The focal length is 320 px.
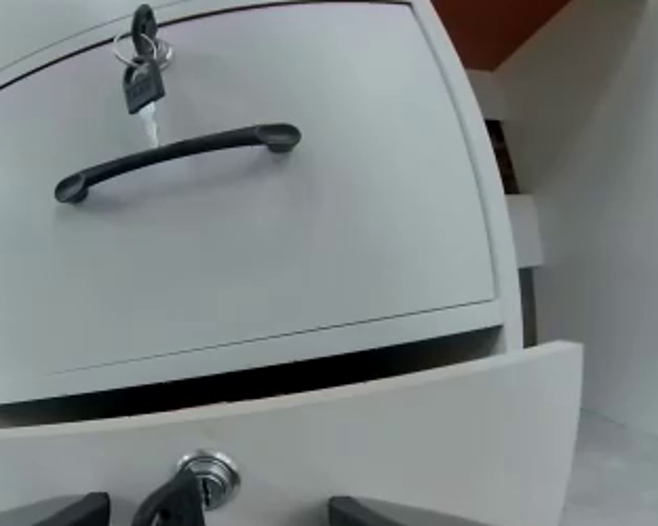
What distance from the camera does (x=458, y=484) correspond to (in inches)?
4.42

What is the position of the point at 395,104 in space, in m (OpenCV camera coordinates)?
(0.036, -0.080, 0.169)

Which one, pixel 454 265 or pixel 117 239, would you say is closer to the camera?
pixel 117 239

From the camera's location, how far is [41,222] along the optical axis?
0.116 m

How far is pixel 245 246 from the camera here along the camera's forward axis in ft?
0.460

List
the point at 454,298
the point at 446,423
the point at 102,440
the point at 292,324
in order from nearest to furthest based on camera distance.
the point at 102,440 < the point at 446,423 < the point at 292,324 < the point at 454,298

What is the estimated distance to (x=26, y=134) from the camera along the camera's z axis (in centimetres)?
11.9

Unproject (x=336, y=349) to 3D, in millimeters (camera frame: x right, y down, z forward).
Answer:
(4, 38, 145)

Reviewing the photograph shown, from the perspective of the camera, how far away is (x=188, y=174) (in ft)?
0.453

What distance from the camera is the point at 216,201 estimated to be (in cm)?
14.0

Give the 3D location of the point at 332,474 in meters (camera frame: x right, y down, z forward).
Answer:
(0.005, 0.070, 0.096)

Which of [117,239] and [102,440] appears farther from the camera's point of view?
[117,239]

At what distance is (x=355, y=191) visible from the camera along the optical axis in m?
0.157

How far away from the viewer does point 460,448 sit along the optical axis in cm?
11.4

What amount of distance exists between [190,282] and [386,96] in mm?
134

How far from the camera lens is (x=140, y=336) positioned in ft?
0.400

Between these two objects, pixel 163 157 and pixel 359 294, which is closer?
pixel 163 157

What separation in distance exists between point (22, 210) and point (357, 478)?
0.641 ft

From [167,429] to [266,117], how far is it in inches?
5.59

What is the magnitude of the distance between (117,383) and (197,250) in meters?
0.074

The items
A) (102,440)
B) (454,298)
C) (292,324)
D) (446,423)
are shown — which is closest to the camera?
(102,440)

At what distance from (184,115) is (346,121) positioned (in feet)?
0.251

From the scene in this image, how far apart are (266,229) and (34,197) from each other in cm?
11.8
